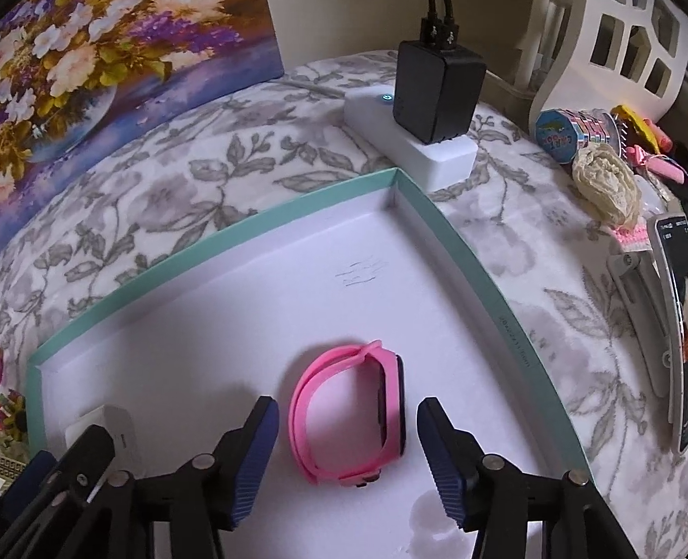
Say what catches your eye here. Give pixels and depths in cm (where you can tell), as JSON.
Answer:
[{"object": "charger", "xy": [117, 433], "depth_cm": 11.1}, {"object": "phone", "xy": [687, 335]}, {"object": "black adapter", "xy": [434, 101], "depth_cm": 15.2}, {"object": "pink smartwatch", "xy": [392, 395], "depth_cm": 11.4}]

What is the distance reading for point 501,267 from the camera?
167 millimetres

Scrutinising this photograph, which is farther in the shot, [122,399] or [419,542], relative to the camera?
[122,399]

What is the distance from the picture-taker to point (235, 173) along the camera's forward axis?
223 mm

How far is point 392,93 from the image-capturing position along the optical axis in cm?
22.1

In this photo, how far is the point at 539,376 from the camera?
0.110 m

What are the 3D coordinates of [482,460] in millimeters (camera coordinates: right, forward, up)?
(40, 68, -50)

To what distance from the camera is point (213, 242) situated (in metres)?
0.154

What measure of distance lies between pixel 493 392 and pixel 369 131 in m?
0.204

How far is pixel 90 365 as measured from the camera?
0.487 feet

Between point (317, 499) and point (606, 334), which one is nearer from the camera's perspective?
point (317, 499)

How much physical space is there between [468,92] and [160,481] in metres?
0.233

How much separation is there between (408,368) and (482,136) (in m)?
0.222

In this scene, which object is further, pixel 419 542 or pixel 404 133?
pixel 404 133

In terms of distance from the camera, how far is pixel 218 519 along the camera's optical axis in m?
0.054

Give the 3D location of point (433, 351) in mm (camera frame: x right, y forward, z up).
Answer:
(44, 143, -35)

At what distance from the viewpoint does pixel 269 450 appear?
97 millimetres

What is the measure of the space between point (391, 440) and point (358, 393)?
0.032 m
